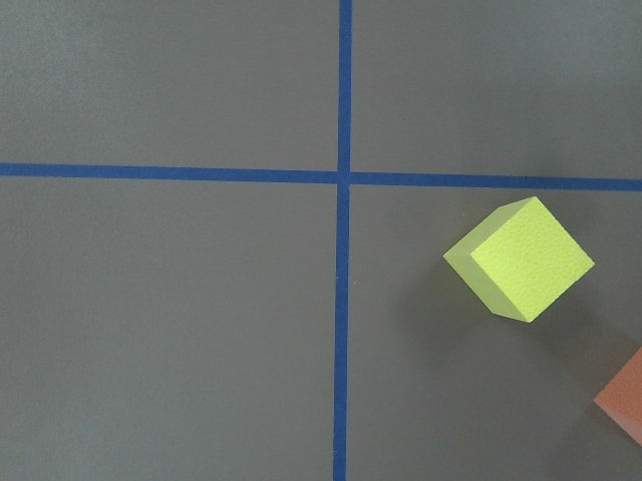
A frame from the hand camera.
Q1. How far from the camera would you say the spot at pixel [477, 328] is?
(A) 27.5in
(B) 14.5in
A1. B

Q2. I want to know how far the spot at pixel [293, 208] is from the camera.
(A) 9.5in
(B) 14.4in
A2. B

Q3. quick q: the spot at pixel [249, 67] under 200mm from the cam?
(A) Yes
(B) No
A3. B

